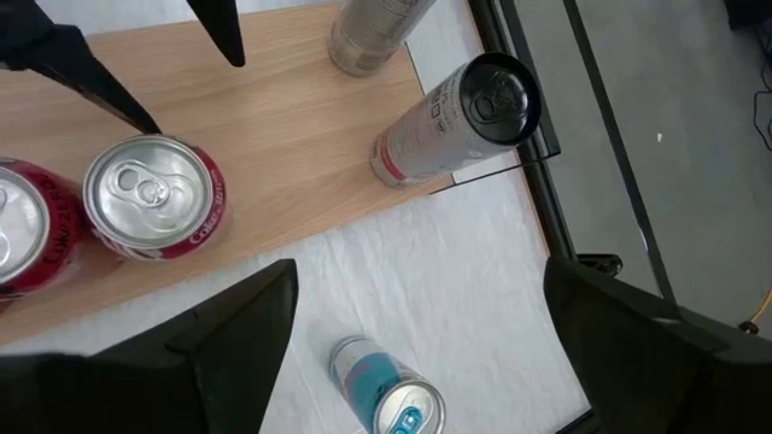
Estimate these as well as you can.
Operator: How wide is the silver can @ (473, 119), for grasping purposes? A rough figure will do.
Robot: 5 cm.
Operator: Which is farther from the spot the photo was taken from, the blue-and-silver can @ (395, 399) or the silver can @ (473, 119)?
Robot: The blue-and-silver can.
